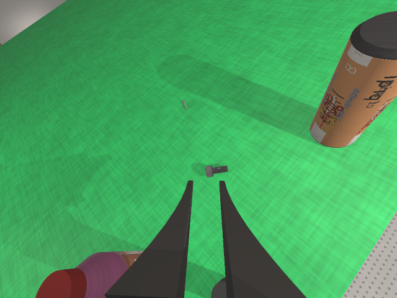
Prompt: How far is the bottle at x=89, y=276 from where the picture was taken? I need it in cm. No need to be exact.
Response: 13 cm

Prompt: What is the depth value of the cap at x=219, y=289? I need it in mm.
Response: 166 mm

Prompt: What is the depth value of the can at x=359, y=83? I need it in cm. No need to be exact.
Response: 14 cm

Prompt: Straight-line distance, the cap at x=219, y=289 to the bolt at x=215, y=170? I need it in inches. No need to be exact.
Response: 5 in

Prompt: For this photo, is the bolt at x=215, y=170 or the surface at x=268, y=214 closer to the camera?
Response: the surface at x=268, y=214

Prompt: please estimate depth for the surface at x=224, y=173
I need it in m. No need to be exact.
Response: 0.25 m

